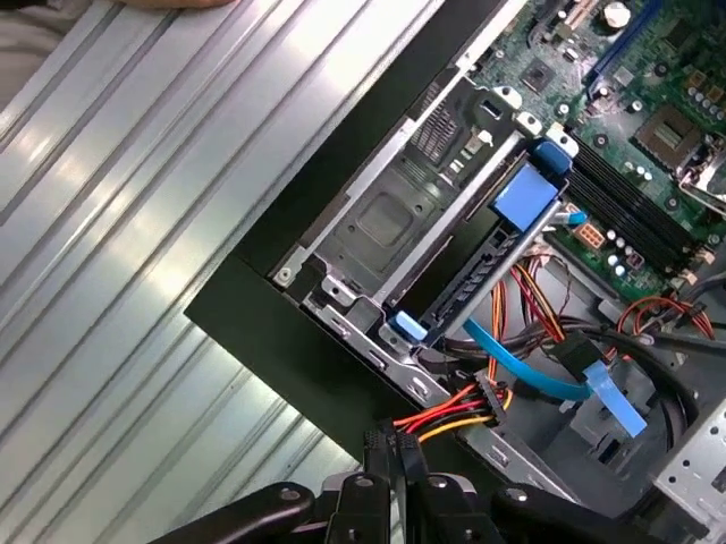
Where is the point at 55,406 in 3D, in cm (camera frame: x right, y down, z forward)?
(-25.8, 10.8, 37.2)

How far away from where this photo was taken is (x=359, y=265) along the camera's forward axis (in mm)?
366

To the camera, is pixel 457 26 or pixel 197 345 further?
pixel 197 345

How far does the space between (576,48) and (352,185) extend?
10.61 inches

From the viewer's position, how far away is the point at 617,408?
0.556 ft

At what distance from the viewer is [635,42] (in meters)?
0.353

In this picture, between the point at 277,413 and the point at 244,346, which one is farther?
the point at 277,413

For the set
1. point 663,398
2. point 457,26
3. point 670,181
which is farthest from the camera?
point 670,181

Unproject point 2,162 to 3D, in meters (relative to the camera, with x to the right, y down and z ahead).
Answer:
(-0.298, -0.095, 0.366)

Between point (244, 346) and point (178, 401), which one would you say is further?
point (178, 401)

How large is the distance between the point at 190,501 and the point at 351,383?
10.37 inches

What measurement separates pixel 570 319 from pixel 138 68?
1.298ft

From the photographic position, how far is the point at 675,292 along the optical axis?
342 millimetres

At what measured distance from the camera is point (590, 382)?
0.549 ft

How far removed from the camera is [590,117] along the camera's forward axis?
0.352 meters

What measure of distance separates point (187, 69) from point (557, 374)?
39.7 cm

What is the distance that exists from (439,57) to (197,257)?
25.8 centimetres

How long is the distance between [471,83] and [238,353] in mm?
165

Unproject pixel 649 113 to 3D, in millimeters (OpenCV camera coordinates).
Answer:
(228, -131, 353)

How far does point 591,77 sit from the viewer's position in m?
0.348

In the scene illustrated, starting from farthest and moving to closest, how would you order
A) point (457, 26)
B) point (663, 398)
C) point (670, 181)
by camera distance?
point (670, 181), point (663, 398), point (457, 26)

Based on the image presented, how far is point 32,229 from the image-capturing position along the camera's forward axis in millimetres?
369

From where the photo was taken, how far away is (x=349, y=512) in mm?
92
